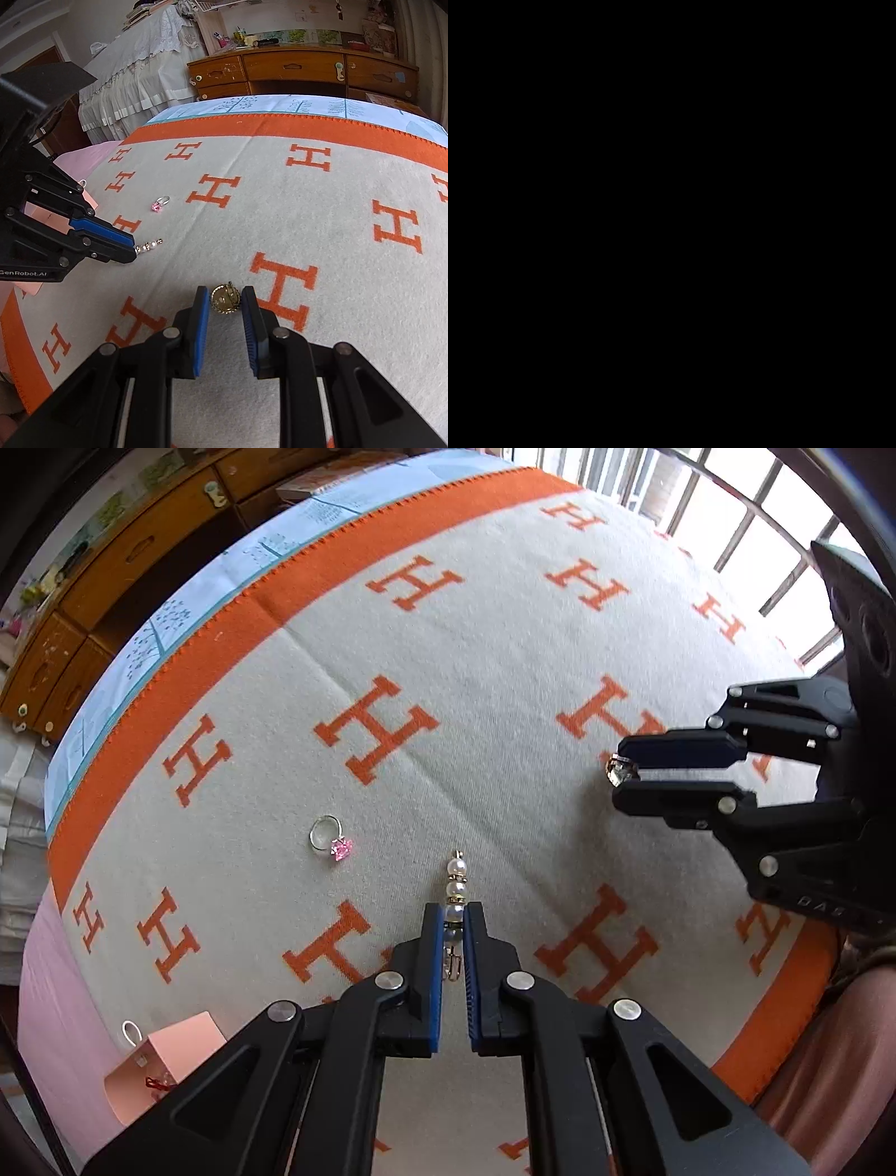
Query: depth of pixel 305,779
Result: Approximately 15.6 centimetres.
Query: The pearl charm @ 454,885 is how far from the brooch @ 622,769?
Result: Approximately 9.0 centimetres.
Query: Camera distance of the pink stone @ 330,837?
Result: Approximately 15.0 centimetres.
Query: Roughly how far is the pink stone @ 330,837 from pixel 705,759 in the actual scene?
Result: Approximately 17.2 centimetres.
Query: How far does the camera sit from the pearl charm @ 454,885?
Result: Approximately 13.6 centimetres.
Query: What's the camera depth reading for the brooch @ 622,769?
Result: Approximately 13.8 centimetres.
